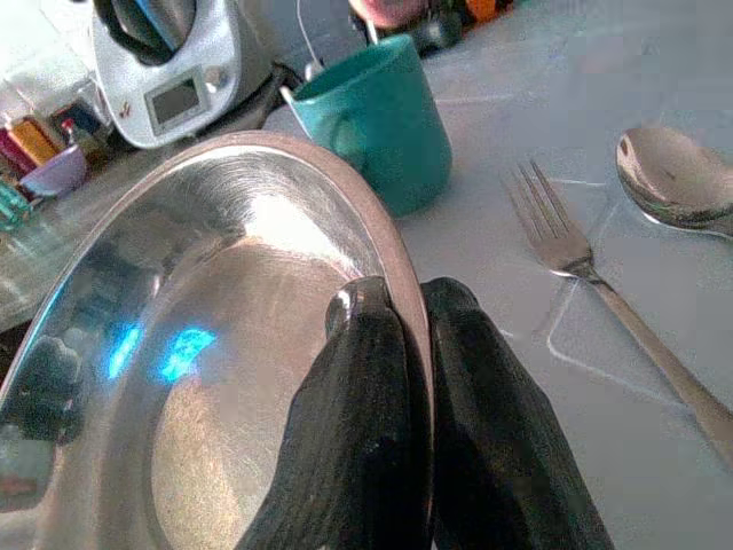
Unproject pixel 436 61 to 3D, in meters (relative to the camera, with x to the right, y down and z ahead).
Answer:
(0.077, -0.224, 0.491)

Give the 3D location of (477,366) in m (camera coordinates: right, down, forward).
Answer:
(0.016, 0.014, 0.066)

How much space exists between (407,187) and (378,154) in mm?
27

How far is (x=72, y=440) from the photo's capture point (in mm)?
171

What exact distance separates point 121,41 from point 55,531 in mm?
791

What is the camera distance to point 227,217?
16.4cm

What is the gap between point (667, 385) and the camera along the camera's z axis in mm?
136

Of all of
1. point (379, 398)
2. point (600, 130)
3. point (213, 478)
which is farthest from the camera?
point (600, 130)

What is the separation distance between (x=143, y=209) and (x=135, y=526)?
0.355ft

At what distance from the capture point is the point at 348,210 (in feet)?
0.336

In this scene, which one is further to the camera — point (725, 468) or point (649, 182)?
point (649, 182)

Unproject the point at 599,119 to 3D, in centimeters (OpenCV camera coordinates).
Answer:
(13.6, -8.7, 26.5)

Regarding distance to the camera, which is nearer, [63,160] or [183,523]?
[183,523]

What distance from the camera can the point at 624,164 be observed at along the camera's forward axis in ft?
0.680

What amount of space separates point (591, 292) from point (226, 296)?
0.451ft

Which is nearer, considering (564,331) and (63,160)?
(564,331)

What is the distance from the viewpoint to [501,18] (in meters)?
0.500

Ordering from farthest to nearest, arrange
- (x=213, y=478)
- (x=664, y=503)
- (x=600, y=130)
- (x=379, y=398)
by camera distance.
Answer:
1. (x=600, y=130)
2. (x=213, y=478)
3. (x=664, y=503)
4. (x=379, y=398)

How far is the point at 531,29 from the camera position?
431mm

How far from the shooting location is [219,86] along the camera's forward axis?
29.45 inches

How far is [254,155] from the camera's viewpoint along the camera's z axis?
13.3 cm

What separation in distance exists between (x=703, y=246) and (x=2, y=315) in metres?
0.694

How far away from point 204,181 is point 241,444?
8.5 cm
